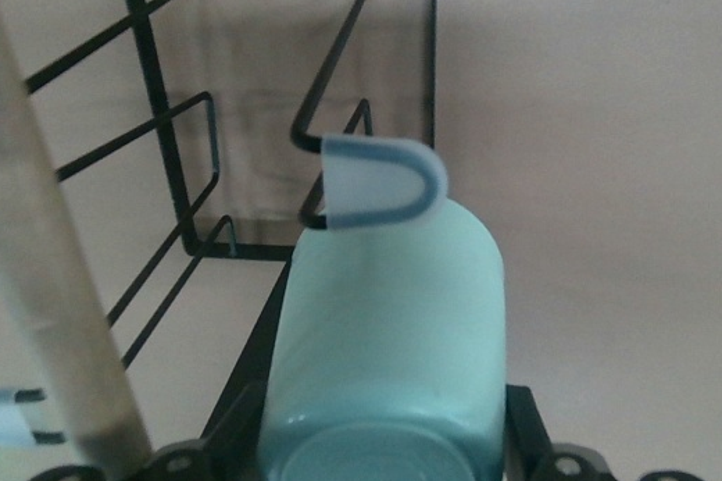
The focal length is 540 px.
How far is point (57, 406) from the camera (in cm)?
10.0
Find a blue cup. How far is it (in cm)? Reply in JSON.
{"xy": [379, 444], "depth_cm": 11.5}
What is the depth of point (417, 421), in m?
0.11
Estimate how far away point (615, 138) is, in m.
0.25
